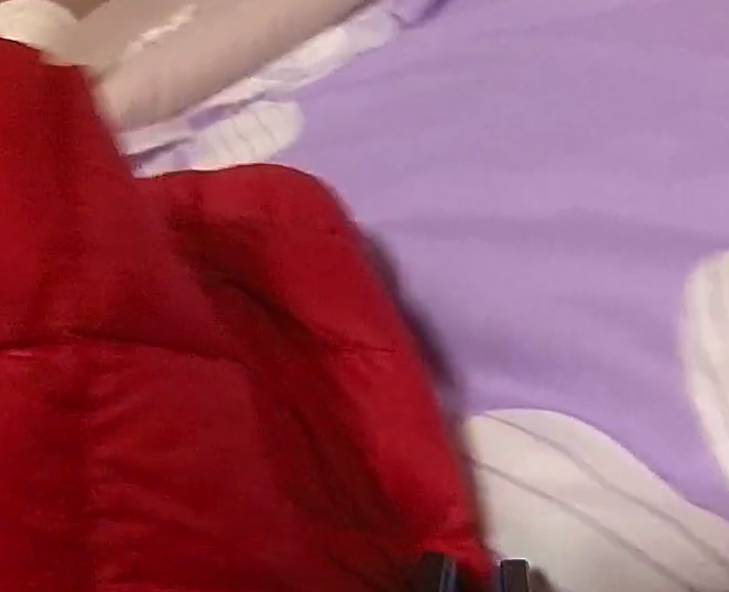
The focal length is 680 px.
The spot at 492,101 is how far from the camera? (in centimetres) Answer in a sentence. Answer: The camera is separated from the spot at 492,101 by 25.1 centimetres.
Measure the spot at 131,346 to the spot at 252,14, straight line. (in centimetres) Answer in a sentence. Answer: As the crow flies, the spot at 131,346 to the spot at 252,14 is 41.0 centimetres.
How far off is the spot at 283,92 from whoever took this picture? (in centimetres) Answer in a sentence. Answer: The spot at 283,92 is at a depth of 38.6 centimetres.
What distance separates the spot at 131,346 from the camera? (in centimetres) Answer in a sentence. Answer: Along the camera's viewing axis, the spot at 131,346 is 11.1 centimetres out.
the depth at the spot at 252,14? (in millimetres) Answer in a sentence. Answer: The camera sees the spot at 252,14 at a depth of 460 millimetres.
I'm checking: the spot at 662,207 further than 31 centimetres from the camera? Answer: no
